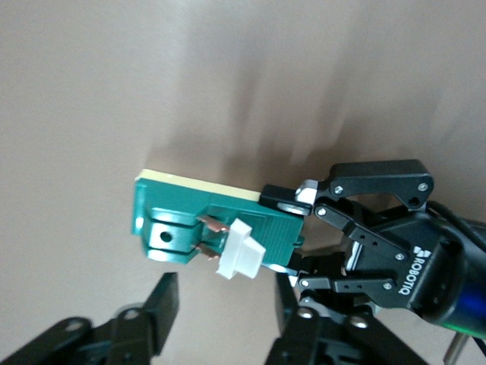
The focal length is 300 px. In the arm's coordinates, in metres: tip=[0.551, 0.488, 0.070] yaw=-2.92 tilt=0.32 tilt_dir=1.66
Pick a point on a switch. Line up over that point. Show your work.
Switch: at (201, 220)
Going straight down, the gripper lands at: (227, 270)
Offset right in the picture ≈ -0.018 m
Offset up in the picture ≈ 0.021 m
Picture right, in the arm's axes = (cos(yaw), sin(yaw)) = (cos(-2.92), sin(-2.92)) = (-0.976, -0.220)
Picture up, in the arm's axes = (-sin(yaw), cos(yaw)) = (0.220, -0.976)
Move = offset right · picture right + offset up · picture up = -0.018 · (-0.976, -0.220) + 0.021 · (0.220, -0.976) = (0.022, -0.017) m
Target = tip + move = (0.551, 0.488) + (0.022, -0.017) = (0.573, 0.471) m
Length of the move = √(0.022² + (-0.017)²) = 0.028 m
Lined up to begin with (within 0.02 m)? 0.028 ≥ 0.02, so no
